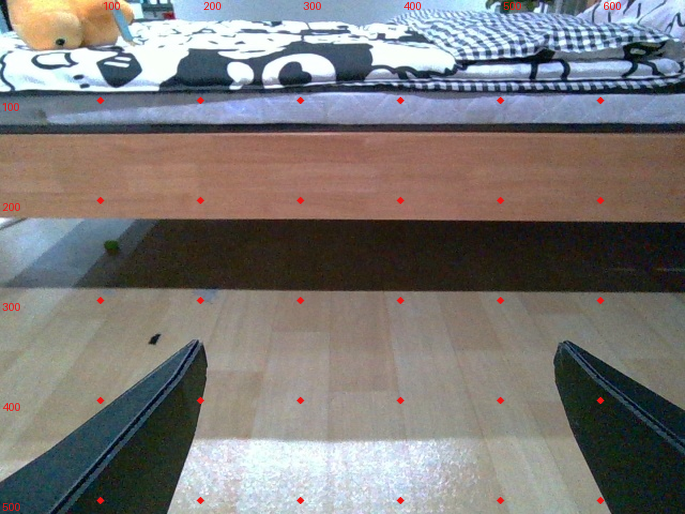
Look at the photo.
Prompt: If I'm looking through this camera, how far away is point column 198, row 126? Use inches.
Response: About 30.3 in.

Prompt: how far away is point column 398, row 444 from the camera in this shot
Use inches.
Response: About 27.0 in.

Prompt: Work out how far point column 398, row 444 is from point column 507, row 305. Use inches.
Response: About 18.6 in.

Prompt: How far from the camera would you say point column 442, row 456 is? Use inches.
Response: About 26.0 in.

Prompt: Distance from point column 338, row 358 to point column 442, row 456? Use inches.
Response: About 11.1 in.

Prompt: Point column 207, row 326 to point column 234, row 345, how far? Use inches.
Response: About 3.7 in.

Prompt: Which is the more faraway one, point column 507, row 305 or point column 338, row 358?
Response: Point column 507, row 305.

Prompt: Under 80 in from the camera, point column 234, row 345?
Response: Yes.

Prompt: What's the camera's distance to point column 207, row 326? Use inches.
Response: About 37.1 in.

